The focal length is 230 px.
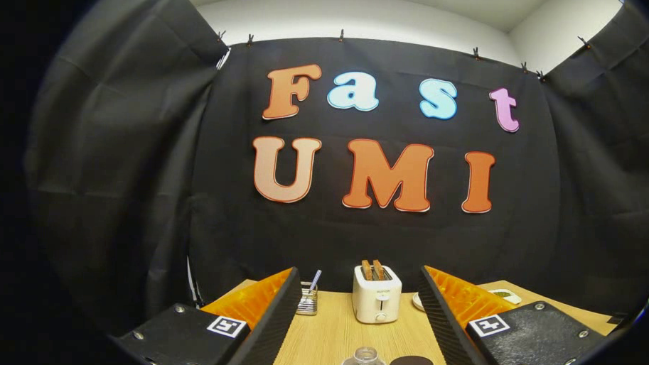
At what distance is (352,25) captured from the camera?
1.540m

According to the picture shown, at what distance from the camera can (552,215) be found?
0.754m

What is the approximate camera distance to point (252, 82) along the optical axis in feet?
3.340

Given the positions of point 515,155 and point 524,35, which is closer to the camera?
point 515,155

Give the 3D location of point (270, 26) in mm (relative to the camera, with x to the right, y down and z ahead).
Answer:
(-546, -1524, 1551)

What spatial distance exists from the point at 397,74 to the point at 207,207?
3.578 feet

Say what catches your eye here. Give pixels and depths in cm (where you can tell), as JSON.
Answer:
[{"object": "white toaster", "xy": [376, 295], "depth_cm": 53.5}, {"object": "wooden table", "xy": [320, 349]}, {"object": "small wire holder", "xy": [307, 300]}, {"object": "pale dish", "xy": [417, 301]}]

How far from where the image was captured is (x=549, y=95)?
84.8 centimetres

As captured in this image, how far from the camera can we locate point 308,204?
876 mm

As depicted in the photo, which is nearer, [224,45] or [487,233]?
[487,233]

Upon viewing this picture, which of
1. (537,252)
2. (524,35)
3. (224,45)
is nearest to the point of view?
(537,252)

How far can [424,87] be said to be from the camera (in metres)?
0.908

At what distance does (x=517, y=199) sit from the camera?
0.798m

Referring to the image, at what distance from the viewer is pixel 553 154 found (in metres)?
0.802

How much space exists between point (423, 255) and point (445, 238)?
11.9 cm

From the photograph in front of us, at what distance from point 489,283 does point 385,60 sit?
1312 mm

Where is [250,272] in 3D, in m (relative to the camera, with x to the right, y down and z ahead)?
(-0.333, 0.442, 0.907)

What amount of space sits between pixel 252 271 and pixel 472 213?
0.961 metres
